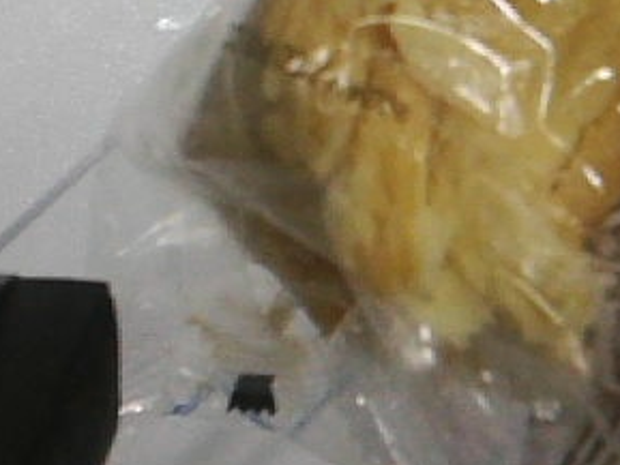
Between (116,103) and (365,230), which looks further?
(116,103)

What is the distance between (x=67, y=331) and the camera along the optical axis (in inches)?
4.13

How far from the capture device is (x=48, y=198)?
315 mm

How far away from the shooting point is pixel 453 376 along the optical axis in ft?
0.368

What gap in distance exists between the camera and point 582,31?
0.384 ft

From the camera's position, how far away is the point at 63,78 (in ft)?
1.067

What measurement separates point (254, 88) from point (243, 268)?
0.036 metres

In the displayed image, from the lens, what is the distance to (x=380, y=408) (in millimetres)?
122

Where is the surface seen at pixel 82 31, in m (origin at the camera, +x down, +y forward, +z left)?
(-0.063, 0.329, 0.070)

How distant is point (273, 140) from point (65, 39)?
0.734 feet

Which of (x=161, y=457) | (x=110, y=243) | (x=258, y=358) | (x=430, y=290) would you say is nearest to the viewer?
(x=430, y=290)

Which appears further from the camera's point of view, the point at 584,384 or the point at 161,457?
the point at 161,457

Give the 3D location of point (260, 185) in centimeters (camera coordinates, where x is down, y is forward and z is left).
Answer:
(-0.6, 12.5, 0.6)

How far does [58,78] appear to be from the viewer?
325 millimetres

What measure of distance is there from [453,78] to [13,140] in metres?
0.232

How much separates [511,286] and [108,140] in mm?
225

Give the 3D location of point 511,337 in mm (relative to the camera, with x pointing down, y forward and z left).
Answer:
(11, 109, -21)

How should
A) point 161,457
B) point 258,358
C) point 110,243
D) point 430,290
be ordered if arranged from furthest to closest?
1. point 110,243
2. point 161,457
3. point 258,358
4. point 430,290

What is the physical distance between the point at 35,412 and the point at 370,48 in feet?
0.175

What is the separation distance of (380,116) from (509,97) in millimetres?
15

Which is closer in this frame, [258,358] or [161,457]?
[258,358]

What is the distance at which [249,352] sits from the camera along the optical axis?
0.162m

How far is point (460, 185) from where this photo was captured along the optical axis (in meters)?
0.112
